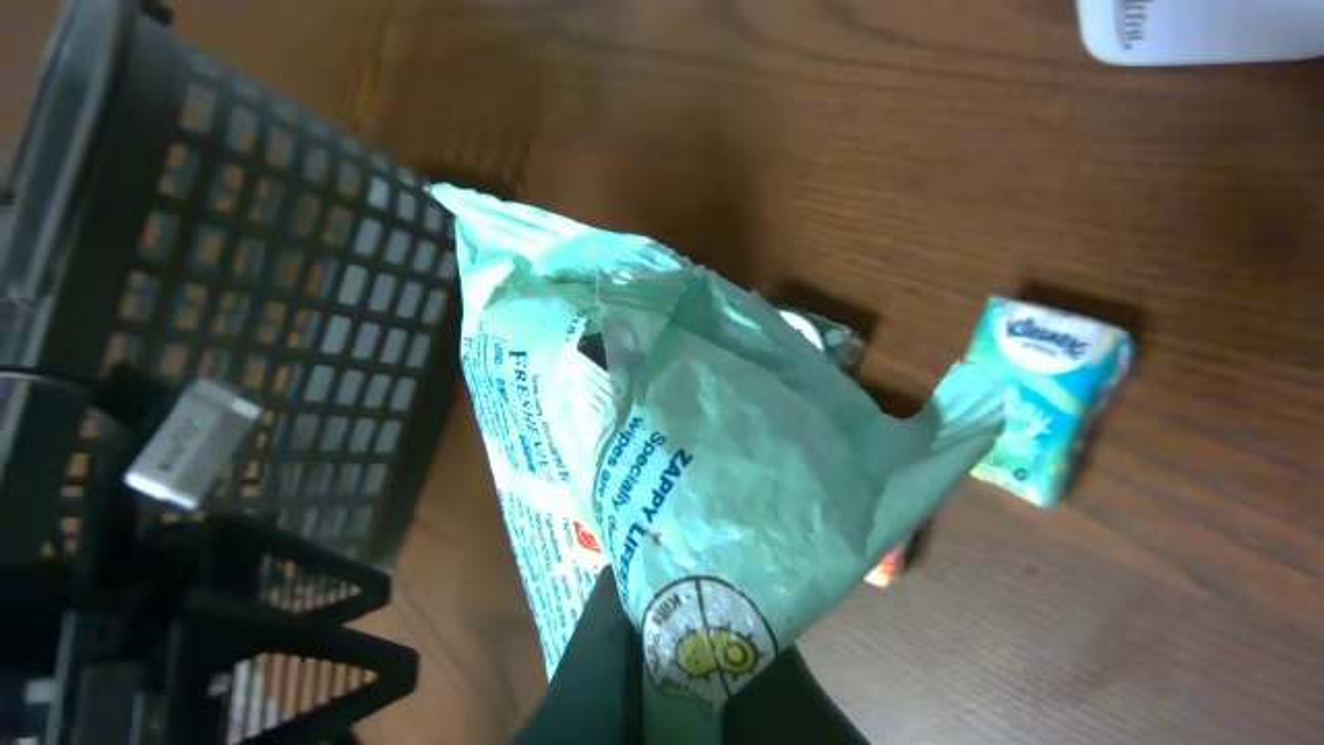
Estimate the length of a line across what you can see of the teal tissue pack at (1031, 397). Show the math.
Actual size ≈ 7.4 cm
Opposite edges: (997, 485), (1066, 312)
Size in the image = √((1066 - 997)² + (485 - 312)²) = 186 px
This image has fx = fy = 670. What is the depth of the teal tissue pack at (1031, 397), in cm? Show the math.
Distance from the camera = focal length × actual size / size in the image = 670 × 7.4 / 186 = 26.7 cm
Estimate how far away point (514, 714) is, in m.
0.455
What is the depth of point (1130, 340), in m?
0.257
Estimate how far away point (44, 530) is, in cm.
33.7
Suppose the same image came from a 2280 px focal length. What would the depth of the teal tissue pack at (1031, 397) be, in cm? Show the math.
Distance from the camera = focal length × actual size / size in the image = 2280 × 7.4 / 186 = 90.7 cm
